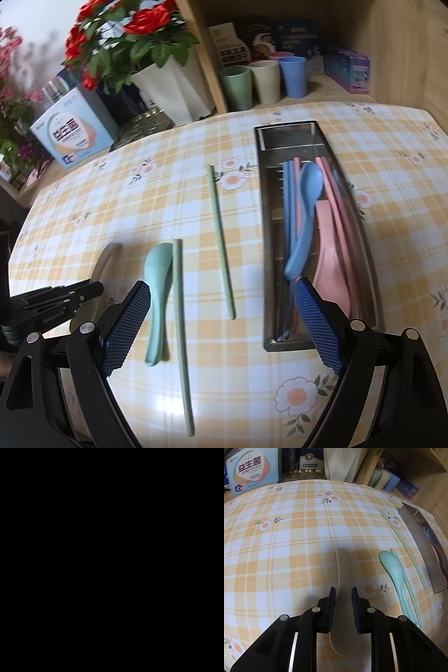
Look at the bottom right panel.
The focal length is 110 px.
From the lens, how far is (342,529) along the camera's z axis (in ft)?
0.619

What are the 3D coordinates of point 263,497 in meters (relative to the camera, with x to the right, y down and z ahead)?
(-0.210, -0.178, 0.208)

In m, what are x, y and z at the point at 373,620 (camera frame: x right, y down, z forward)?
(0.027, 0.045, 0.066)

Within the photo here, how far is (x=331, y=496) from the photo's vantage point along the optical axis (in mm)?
240

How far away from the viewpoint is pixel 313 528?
178mm

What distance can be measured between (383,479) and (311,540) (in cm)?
45.7

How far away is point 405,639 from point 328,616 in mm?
58

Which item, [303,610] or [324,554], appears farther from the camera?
[324,554]

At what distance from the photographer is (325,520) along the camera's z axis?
19.3 cm

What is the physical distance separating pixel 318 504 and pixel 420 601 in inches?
11.87

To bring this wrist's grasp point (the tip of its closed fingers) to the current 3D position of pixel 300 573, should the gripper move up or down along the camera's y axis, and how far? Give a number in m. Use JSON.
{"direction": "up", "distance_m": 0.020}

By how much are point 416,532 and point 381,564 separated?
0.541 ft

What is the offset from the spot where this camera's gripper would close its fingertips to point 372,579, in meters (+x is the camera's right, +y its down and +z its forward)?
(0.046, -0.009, 0.024)

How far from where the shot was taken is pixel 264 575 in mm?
126

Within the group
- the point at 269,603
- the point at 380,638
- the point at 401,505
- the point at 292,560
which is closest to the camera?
the point at 380,638

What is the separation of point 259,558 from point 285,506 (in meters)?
0.132

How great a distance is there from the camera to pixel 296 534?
0.167 m

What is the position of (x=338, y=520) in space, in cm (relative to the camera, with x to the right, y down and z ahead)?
(0.5, -7.8, 19.9)

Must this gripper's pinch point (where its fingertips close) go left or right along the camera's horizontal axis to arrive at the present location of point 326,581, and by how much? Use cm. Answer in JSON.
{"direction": "left", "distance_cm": 2.1}

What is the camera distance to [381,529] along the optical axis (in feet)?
0.699

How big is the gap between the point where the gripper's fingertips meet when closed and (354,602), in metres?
0.039

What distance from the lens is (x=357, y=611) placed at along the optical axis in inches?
3.03

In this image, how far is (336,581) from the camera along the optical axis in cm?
14.2

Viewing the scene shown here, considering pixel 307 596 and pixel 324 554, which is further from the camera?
pixel 324 554

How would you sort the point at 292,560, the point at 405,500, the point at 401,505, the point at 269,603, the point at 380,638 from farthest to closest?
1. the point at 405,500
2. the point at 401,505
3. the point at 292,560
4. the point at 269,603
5. the point at 380,638

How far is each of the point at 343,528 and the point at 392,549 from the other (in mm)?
106

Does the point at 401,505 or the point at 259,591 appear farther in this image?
the point at 401,505
